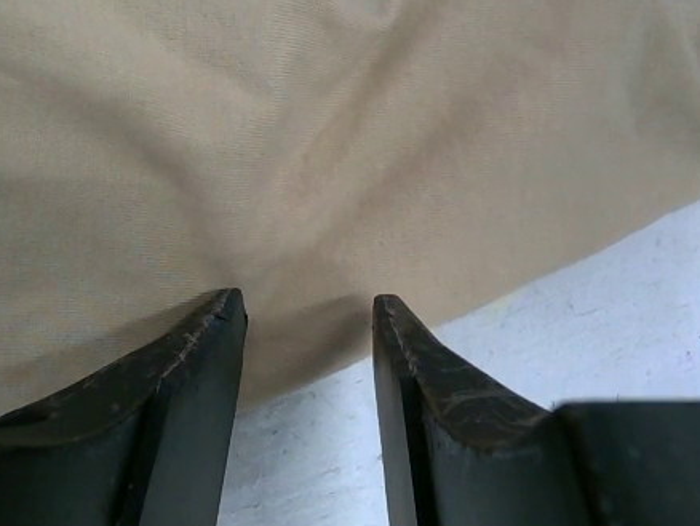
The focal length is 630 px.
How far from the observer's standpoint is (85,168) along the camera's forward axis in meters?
0.124

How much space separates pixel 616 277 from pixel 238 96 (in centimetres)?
15.8

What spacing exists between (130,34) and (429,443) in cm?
9.8

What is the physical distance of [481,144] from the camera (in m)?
0.174

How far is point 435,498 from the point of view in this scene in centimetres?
7.1

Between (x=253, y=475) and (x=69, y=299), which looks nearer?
(x=69, y=299)

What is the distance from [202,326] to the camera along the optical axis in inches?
4.65

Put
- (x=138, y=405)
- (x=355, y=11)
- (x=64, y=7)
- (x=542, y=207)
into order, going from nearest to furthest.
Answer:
(x=138, y=405), (x=64, y=7), (x=355, y=11), (x=542, y=207)

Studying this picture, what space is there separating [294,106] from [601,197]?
0.113 meters

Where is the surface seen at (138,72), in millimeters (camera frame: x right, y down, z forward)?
(-43, -38, 123)

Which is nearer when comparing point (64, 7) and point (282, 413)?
point (64, 7)

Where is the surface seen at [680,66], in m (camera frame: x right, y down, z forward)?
(0.113, -0.067, 0.214)

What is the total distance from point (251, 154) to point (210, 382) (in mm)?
52

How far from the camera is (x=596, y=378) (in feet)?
0.743

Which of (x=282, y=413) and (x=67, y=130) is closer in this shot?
(x=67, y=130)

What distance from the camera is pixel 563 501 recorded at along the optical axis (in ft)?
0.132

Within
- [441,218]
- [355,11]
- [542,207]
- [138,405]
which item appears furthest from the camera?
[542,207]

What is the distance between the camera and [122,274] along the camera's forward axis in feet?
0.434

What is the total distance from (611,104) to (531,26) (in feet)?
0.138

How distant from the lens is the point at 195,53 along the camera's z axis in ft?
0.429

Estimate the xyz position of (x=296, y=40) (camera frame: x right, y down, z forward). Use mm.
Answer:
(-12, -51, 142)

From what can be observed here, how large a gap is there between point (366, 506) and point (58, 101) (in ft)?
0.429

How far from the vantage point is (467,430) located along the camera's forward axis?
70mm
